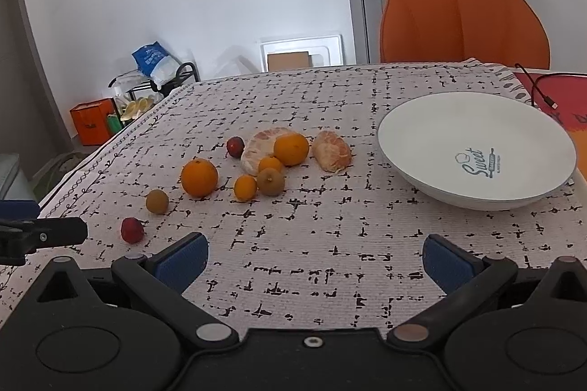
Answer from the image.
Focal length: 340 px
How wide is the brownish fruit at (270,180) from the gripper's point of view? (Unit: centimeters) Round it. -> Best guess: 3 centimeters.
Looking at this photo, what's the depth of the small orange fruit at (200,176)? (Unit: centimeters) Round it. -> Depth: 33 centimeters.
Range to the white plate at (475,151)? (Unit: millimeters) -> I'd estimate 334 millimeters.
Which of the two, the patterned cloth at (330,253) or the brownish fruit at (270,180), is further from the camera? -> The more distant is the brownish fruit.
